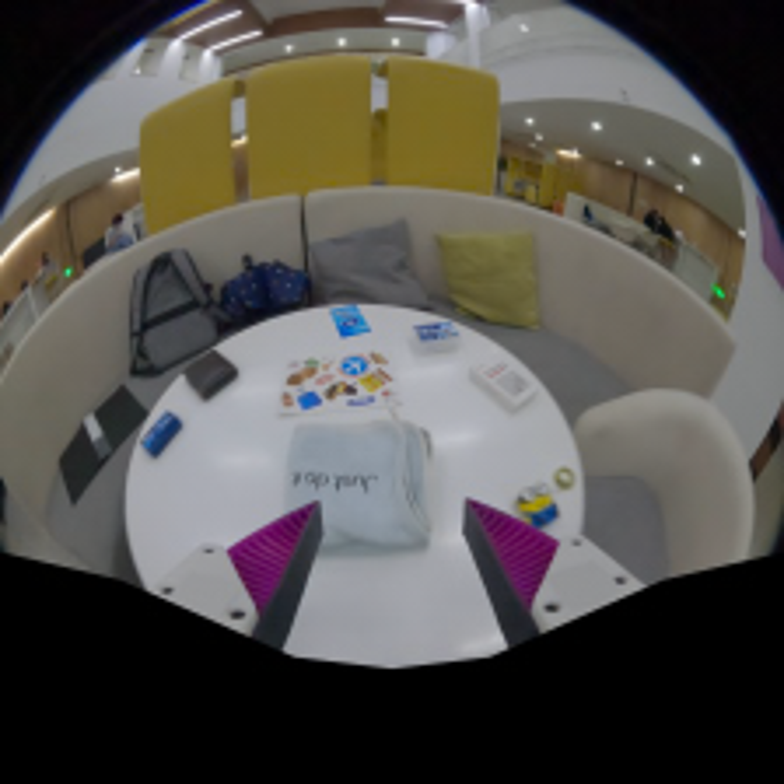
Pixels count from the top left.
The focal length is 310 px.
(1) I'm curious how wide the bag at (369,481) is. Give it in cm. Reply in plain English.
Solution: That'd be about 19cm.
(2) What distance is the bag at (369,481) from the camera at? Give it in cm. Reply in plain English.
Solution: 41cm or so.
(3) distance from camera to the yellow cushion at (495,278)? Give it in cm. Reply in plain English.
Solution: Roughly 112cm.
